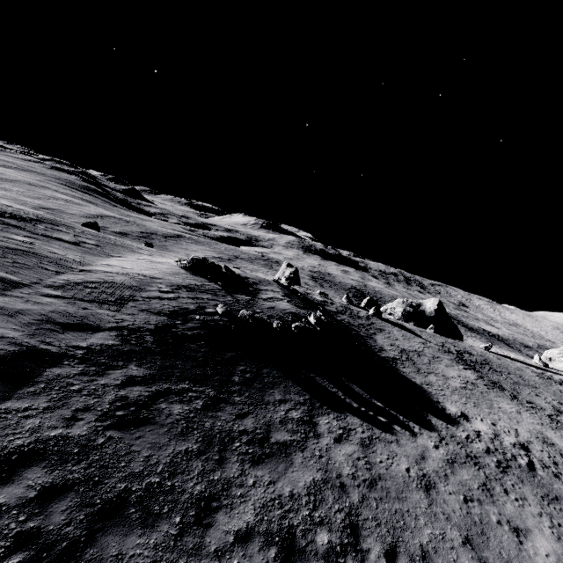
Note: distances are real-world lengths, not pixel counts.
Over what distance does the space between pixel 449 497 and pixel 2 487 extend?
13196 millimetres

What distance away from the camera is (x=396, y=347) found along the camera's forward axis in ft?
90.1

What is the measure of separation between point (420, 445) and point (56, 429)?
1400 cm

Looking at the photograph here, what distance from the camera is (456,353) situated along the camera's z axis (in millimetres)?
34062

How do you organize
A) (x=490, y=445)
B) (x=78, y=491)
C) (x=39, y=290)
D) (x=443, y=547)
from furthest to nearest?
(x=490, y=445) → (x=39, y=290) → (x=443, y=547) → (x=78, y=491)

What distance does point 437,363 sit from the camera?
26938 millimetres

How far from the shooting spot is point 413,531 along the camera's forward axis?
8.43m

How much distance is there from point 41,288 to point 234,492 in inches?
495

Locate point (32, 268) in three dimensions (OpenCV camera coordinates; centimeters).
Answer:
(-1266, -65, 1434)

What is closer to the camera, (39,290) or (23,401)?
(23,401)

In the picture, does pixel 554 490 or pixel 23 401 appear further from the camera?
pixel 554 490

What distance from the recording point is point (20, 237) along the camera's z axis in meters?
17.4

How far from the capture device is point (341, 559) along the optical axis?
693 cm

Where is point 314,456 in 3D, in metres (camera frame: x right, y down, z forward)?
(1.17, 6.23, 9.99)

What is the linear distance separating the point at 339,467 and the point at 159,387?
699cm

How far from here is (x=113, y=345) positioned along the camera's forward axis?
11.3 meters

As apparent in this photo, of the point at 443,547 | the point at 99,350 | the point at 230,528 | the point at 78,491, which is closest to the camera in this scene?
the point at 78,491

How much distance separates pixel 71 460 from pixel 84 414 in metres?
1.49

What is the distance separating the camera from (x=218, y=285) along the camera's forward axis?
2136 centimetres

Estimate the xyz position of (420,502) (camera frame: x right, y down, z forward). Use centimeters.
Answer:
(474, 758, 964)

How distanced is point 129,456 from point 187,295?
1198 cm

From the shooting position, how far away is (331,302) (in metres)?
36.8

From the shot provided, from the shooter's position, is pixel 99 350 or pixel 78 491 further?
pixel 99 350
